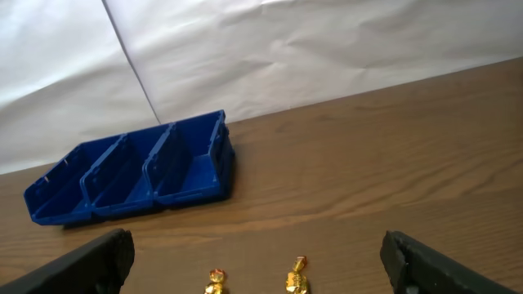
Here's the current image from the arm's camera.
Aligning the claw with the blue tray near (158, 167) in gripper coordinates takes 0.154 m left and 0.135 m down.
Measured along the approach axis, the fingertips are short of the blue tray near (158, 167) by 0.258 m.
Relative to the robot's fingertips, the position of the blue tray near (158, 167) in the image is higher.
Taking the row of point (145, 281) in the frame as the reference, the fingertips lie above it.
